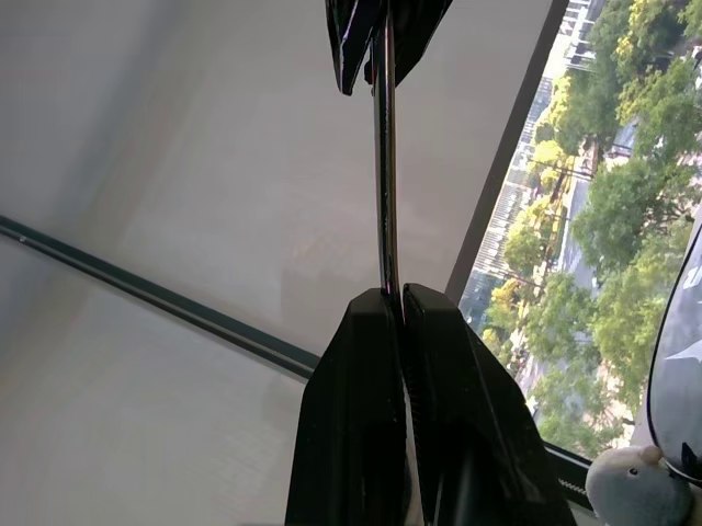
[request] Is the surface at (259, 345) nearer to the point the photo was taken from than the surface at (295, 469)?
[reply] No
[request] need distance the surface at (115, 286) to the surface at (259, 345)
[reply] 0.296 metres
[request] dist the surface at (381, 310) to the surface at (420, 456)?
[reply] 0.026 metres
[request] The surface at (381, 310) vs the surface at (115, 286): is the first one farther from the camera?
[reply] No
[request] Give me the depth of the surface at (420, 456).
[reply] 0.070 metres
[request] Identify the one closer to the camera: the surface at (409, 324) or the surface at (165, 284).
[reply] The surface at (409, 324)
